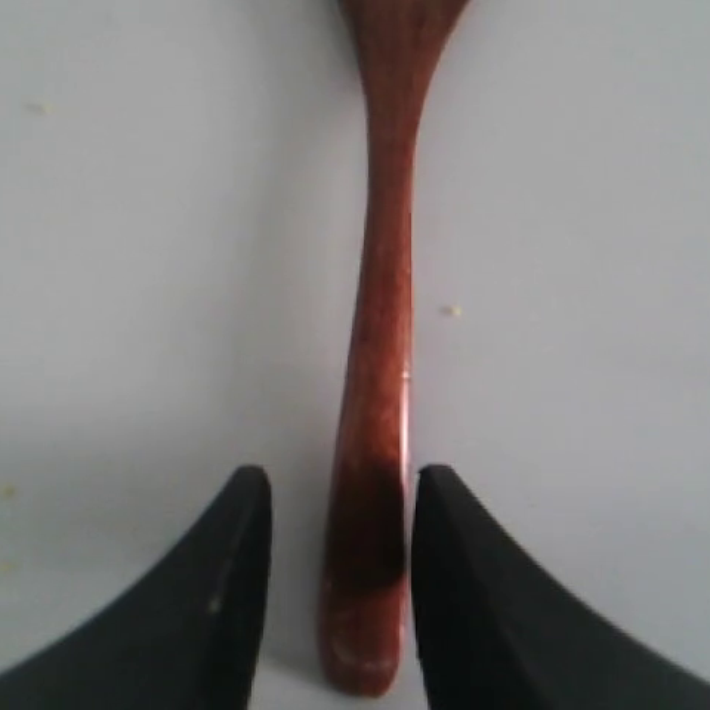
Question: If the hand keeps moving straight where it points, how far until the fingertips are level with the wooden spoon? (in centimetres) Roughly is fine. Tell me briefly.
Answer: 5 centimeters.

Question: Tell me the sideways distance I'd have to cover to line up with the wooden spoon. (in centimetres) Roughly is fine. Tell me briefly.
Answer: 1 centimeter to the right, roughly.

